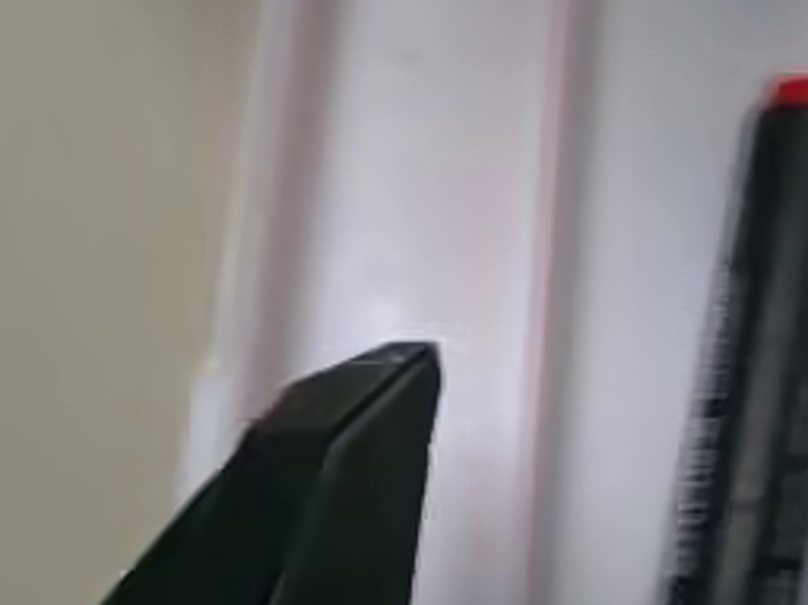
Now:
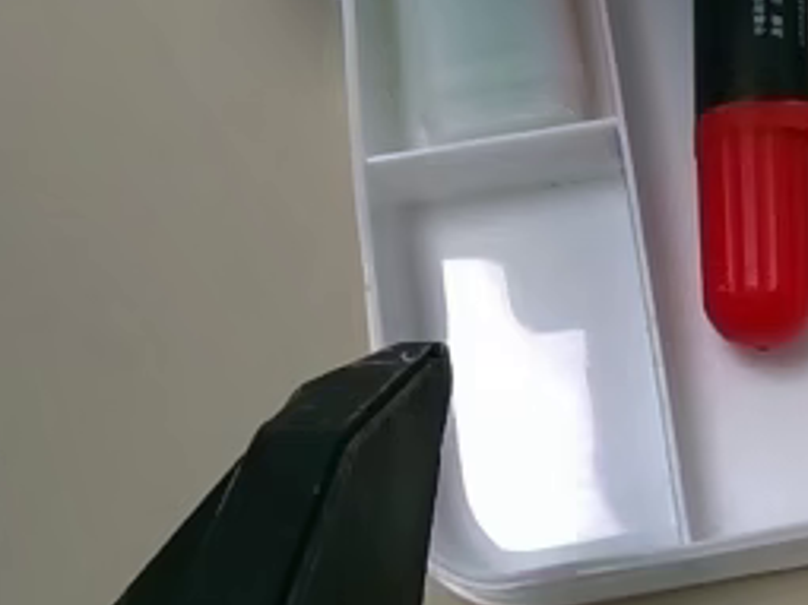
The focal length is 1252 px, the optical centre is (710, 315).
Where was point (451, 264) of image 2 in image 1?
out of view
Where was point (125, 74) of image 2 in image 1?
out of view
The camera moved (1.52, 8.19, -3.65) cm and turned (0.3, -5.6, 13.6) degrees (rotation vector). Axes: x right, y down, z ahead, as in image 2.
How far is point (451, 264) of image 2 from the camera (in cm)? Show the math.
In image 1: out of view, so can't triangulate
Depth by eye ≈ 17.9 cm
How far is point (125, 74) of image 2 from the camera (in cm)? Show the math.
In image 1: out of view, so can't triangulate
Depth by eye ≈ 19.2 cm
